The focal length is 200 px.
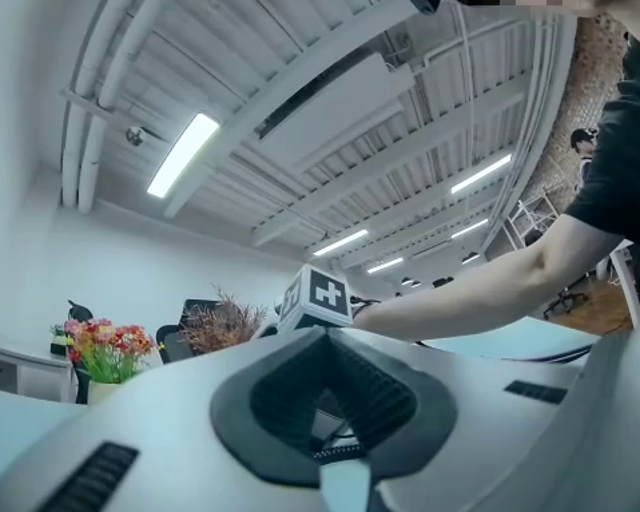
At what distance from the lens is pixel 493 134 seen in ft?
8.987

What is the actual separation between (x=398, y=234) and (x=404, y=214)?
46.51 inches

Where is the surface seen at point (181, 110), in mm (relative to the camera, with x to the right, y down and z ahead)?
(-1547, -1541, 1599)

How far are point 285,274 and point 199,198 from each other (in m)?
2.451

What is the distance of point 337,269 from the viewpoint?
19.836 feet

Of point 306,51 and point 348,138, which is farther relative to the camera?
point 348,138

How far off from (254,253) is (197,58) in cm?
341.8

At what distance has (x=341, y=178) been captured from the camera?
320.5cm

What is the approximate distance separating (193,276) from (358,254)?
4464mm

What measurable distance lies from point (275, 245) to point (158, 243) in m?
2.502

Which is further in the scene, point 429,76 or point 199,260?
point 199,260

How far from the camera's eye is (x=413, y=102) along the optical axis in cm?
207.4

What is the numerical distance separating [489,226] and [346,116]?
6.354 metres

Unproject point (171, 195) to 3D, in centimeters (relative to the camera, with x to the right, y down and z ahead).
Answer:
(-227.0, -85.6, 257.9)

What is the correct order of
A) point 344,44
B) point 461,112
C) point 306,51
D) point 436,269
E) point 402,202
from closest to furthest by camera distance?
point 344,44, point 306,51, point 461,112, point 402,202, point 436,269

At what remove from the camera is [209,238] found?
3.299 meters

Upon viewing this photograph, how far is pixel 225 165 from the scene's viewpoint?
8.139ft

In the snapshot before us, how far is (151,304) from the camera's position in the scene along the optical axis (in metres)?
2.286

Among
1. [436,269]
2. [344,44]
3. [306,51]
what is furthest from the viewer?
[436,269]

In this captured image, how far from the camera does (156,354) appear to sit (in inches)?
70.09

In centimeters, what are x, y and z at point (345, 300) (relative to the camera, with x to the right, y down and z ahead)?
(3.0, 5.4, 24.2)

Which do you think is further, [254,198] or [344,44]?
[254,198]

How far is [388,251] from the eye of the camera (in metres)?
5.898
